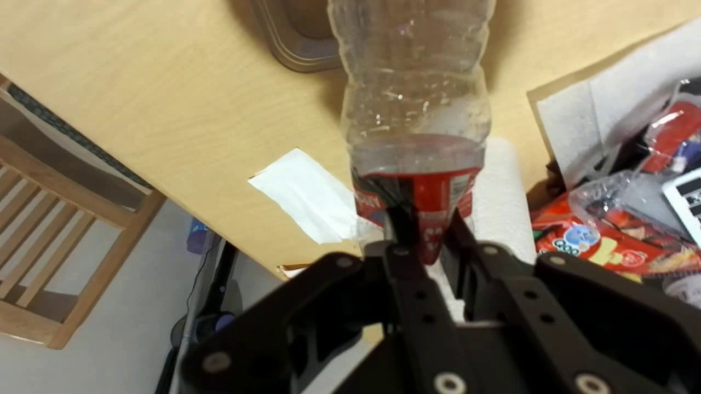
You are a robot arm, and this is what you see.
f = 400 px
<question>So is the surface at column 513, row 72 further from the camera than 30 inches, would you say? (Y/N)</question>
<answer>N</answer>
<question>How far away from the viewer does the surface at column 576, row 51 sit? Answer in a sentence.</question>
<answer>That's 13.4 inches.</answer>
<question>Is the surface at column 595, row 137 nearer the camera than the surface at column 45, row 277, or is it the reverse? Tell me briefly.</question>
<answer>Looks like the surface at column 595, row 137.</answer>
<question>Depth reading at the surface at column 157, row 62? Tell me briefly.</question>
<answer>16.0 inches, roughly.</answer>
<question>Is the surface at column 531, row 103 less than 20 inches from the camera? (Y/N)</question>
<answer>Y</answer>
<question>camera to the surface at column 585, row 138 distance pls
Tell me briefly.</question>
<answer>Roughly 15.2 inches from the viewpoint.</answer>
